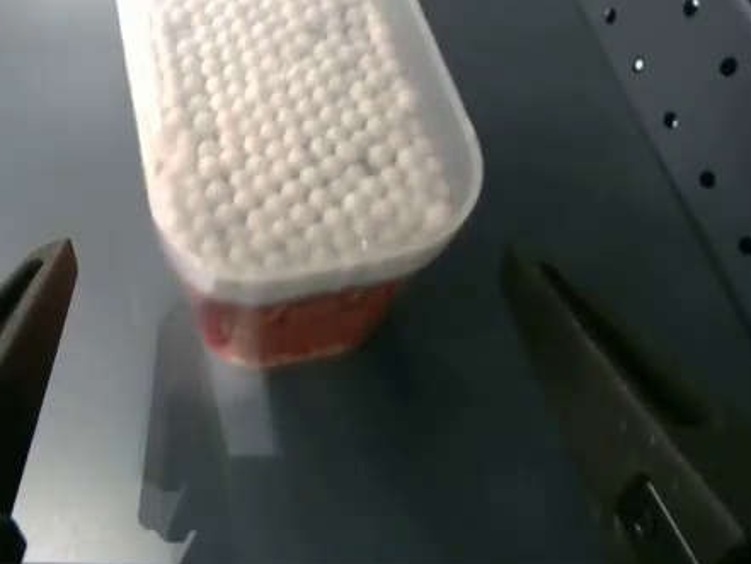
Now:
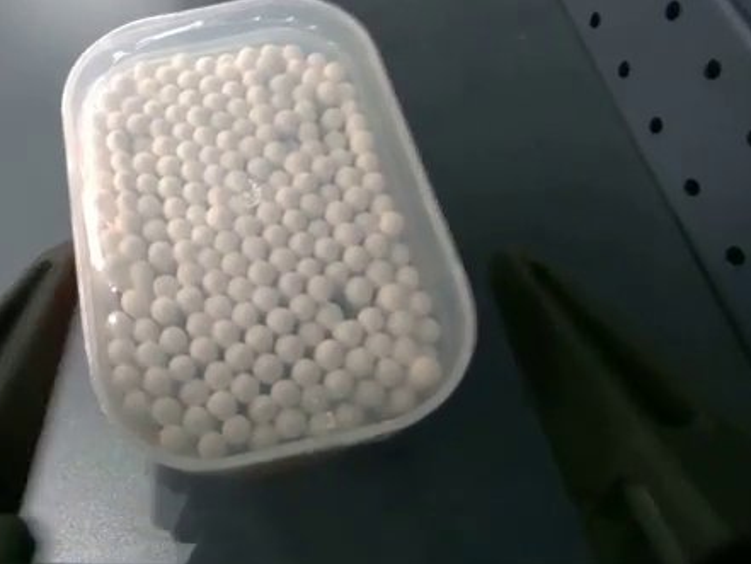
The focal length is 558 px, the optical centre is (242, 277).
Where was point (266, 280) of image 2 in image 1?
[299, 143]
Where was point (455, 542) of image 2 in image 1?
[453, 422]
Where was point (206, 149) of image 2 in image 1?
[244, 37]
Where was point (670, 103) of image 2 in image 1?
[651, 40]
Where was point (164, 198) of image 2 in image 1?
[207, 77]
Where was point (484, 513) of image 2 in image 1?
[479, 397]
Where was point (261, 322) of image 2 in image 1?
[295, 178]
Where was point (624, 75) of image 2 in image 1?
[610, 22]
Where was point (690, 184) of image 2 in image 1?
[668, 116]
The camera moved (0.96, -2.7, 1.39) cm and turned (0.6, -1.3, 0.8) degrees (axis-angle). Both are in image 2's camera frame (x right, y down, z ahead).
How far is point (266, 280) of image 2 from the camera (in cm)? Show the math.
In image 1: (299, 143)
Lens distortion: small
Corrected for the turn = (299, 143) rotated by (-0.6, 1.3, -0.8) degrees = (310, 148)
Shift in y = 148 - 280 = -132 px
Pixels from centre = 148 - 277 = -129 px
Depth = (focal length * move down - pixels from centre * move ahead) / shift = (558 * (-2.7) - (-129) * 1.39) / (-132) = (-1506.6 - (-179.31)) / (-132) = -1327.29 / (-132) = 10.1 cm
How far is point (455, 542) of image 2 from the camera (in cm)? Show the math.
In image 1: (453, 422)
Lens distortion: small
Corrected for the turn = (453, 422) rotated by (-0.6, 1.3, -0.8) degrees = (470, 426)
Shift in y = 426 - 542 = -116 px
Pixels from centre = 426 - 277 = 149 px
Depth = (focal length * move down - pixels from centre * move ahead) / shift = (558 * (-2.7) - 149 * 1.39) / (-116) = (-1506.6 - 207.11) / (-116) = -1713.71 / (-116) = 14.8 cm
